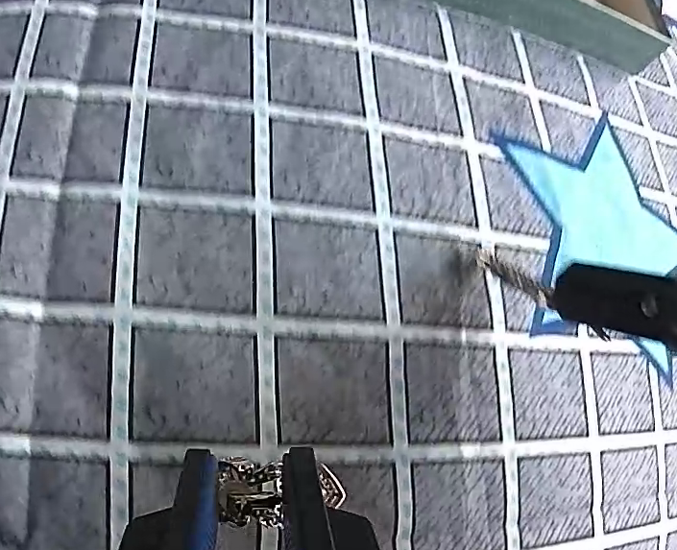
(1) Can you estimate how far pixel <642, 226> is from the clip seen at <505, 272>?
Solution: 10 centimetres.
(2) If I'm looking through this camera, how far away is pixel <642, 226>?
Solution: 26 centimetres.
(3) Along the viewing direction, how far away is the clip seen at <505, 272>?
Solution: 22 centimetres.
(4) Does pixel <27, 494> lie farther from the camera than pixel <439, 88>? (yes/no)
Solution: No.
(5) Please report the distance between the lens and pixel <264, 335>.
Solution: 18 centimetres.
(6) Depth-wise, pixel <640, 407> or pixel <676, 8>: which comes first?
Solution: Pixel <640, 407>.
